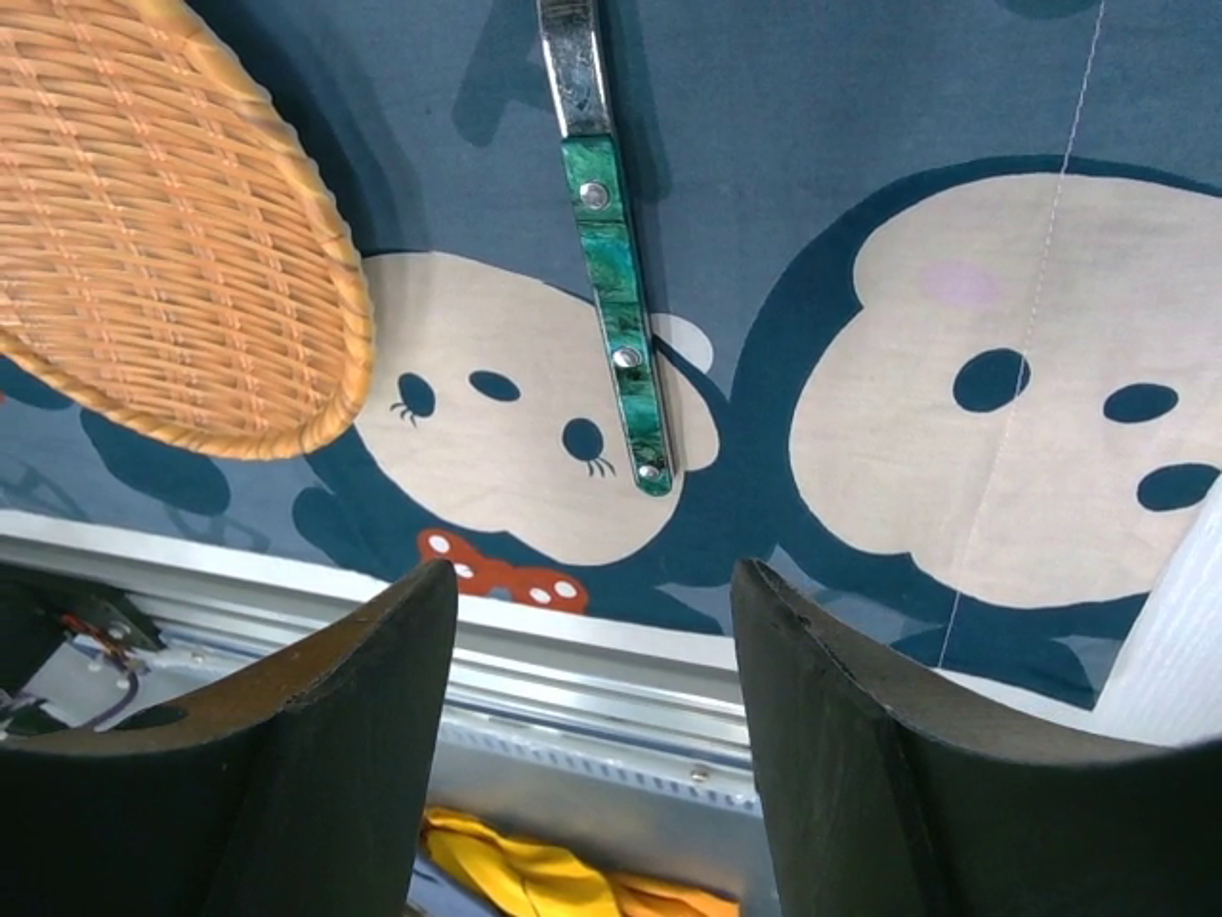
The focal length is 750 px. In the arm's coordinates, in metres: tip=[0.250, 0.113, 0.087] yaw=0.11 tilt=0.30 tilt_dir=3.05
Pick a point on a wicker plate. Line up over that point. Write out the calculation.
Wicker plate: at (184, 295)
Spot straight below the gripper: (676, 350)
Gap right in the image ~ -0.155 m
Gap up in the image ~ -0.011 m (measured in the arm's xy plane; from this camera angle, the point appears above the landing spot)
Image right, in the arm's axes = (cos(yaw), sin(yaw)) = (cos(0.11), sin(0.11)) = (0.994, 0.110)
Image up, in the arm's axes = (-sin(yaw), cos(yaw)) = (-0.110, 0.994)
Move = gap right * image right + gap up * image up = -0.155 * (0.994, 0.110) + (-0.011) * (-0.110, 0.994) = (-0.153, -0.028) m
New position = tip + move = (0.250, 0.113) + (-0.153, -0.028) = (0.097, 0.085) m
Distance to move = sqrt((-0.153)**2 + (-0.028)**2) = 0.156 m
Lined up before the move (within 0.02 m)? 0.156 >= 0.02, so no
